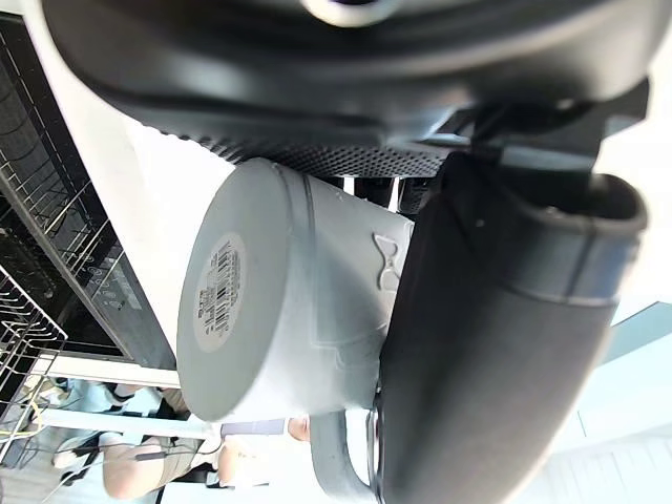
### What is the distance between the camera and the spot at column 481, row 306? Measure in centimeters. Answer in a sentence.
In this image, the depth of the spot at column 481, row 306 is roughly 5.2 cm.

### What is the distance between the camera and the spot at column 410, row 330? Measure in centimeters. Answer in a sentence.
In this image, the depth of the spot at column 410, row 330 is roughly 6.3 cm.

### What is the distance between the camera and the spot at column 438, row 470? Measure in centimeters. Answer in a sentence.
In this image, the depth of the spot at column 438, row 470 is roughly 6.5 cm.

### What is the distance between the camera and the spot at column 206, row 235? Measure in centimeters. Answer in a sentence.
In this image, the depth of the spot at column 206, row 235 is roughly 9.7 cm.

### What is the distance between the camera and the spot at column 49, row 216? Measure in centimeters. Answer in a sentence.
In this image, the depth of the spot at column 49, row 216 is roughly 32.0 cm.

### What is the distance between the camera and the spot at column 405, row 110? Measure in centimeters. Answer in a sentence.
In this image, the depth of the spot at column 405, row 110 is roughly 5.0 cm.

